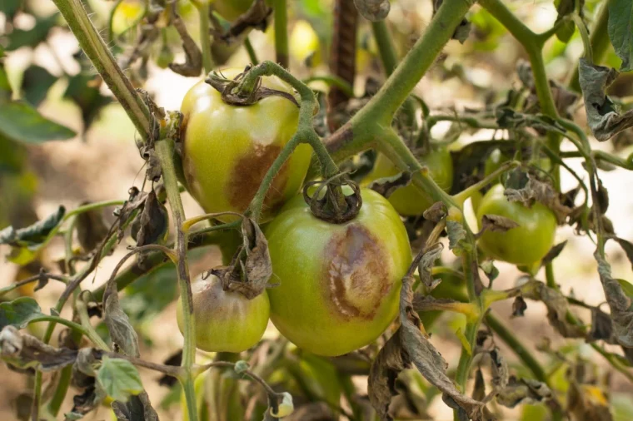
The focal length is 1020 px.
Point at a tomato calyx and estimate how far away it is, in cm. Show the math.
Position in the image: (240, 94)
Opposite edges: (204, 81), (298, 102)
Size in the image = √((298 - 204)² + (102 - 81)²) = 96 px
Actual size ≈ 4.6 cm
Depth = focal length · actual size / size in the image = 1020 · 4.6 / 96 = 48.9 cm
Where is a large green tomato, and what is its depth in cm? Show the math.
Position in the image: (336, 275)
Opposite edges: (302, 347), (374, 192)
Size in the image = √((374 - 302)² + (347 - 192)²) = 171 px
Actual size ≈ 8.1 cm
Depth = focal length · actual size / size in the image = 1020 · 8.1 / 171 = 48.3 cm
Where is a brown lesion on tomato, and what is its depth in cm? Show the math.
Position in the image: (356, 274)
Opposite edges: (355, 224), (356, 318)
Size in the image = √((356 - 355)² + (318 - 224)²) = 94 px
Actual size ≈ 4.4 cm
Depth = focal length · actual size / size in the image = 1020 · 4.4 / 94 = 47.7 cm
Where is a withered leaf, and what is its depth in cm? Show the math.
Position in the image: (247, 264)
Opposite edges: (241, 293), (257, 225)
Size in the image = √((257 - 241)² + (293 - 225)²) = 70 px
Actual size ≈ 3.1 cm
Depth = focal length · actual size / size in the image = 1020 · 3.1 / 70 = 45.2 cm
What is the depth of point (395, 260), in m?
0.488
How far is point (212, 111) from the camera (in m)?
0.489
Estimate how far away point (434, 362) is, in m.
0.469
